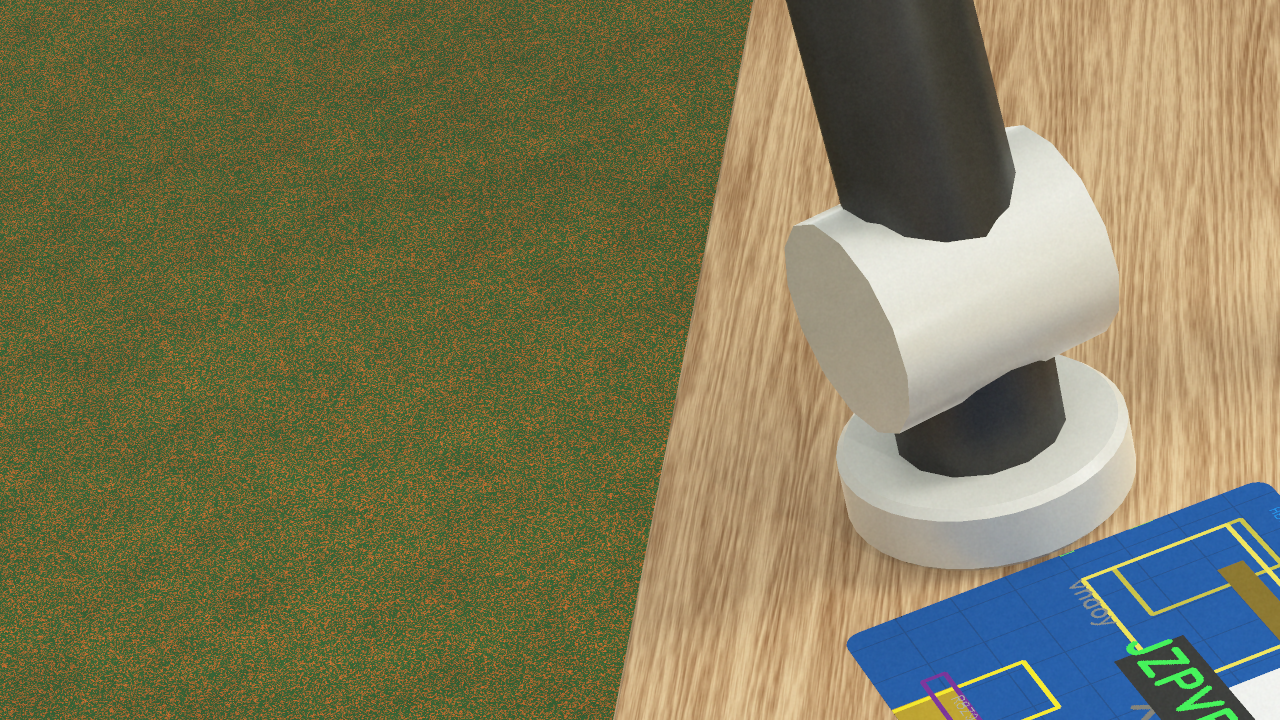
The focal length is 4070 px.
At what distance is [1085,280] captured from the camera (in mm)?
1821

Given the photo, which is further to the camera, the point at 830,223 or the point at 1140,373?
the point at 1140,373

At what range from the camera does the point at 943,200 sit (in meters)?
1.791

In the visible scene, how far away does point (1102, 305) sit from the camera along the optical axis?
1835mm

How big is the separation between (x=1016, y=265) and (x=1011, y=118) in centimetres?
40.6

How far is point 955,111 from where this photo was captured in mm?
1777

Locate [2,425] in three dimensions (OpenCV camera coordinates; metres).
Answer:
(-0.531, 0.055, 3.392)

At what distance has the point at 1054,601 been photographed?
182.8 centimetres

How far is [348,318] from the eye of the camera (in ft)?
11.227

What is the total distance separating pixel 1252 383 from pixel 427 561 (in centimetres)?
124.8

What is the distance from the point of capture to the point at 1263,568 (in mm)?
1817

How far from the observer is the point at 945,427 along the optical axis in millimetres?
1849

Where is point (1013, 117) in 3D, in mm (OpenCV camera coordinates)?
(202, -131, 2199)

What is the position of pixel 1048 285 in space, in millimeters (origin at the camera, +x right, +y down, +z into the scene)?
(182, -33, 1813)

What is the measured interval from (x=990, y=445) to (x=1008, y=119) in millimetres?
388

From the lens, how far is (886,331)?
1.792m

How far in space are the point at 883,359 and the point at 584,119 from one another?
1839 millimetres

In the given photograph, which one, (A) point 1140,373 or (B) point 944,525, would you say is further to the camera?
(A) point 1140,373

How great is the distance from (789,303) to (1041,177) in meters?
0.291

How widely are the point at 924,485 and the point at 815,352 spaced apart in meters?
0.080

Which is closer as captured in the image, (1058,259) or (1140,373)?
(1058,259)
